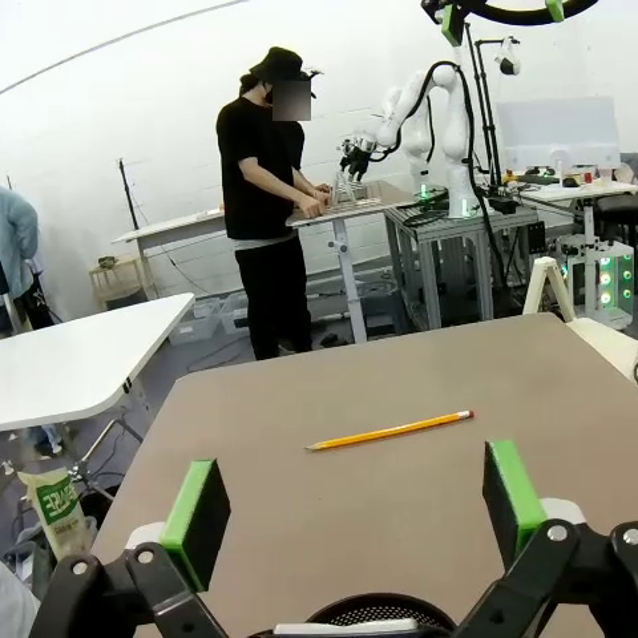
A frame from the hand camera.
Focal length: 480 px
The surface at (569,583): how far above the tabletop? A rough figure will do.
21 centimeters.

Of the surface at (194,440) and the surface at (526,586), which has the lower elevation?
The surface at (194,440).

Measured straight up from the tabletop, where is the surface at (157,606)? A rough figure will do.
23 centimeters.

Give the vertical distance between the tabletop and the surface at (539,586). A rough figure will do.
22 centimeters.

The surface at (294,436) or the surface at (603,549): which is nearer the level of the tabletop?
The surface at (294,436).

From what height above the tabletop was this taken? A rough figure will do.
30 centimeters.

